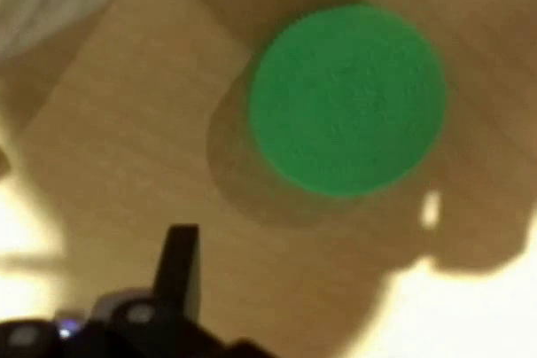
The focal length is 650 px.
Operator: For my lab report, what is the width of the round green lid?
Robot: 0.060 m.
Operator: The wooden table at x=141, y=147 is how far from the camera?
Robot: 0.215 m.
